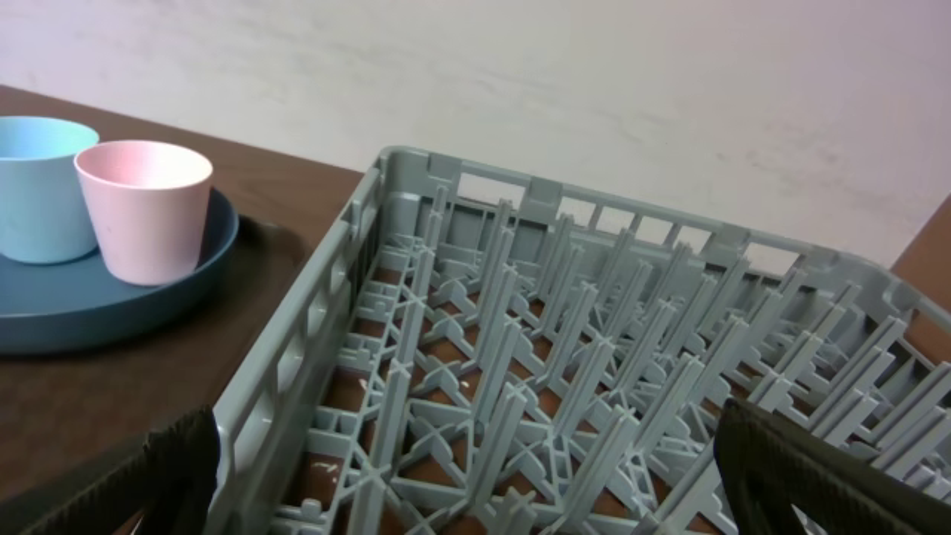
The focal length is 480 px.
> In an unaltered print of this photo, which half, right or left, should you tell a friend to check for the cup @ column 127, row 164?
Left
> If a hand at the photo's centre reaches for the cup @ column 127, row 164, does it go right or left?
Left
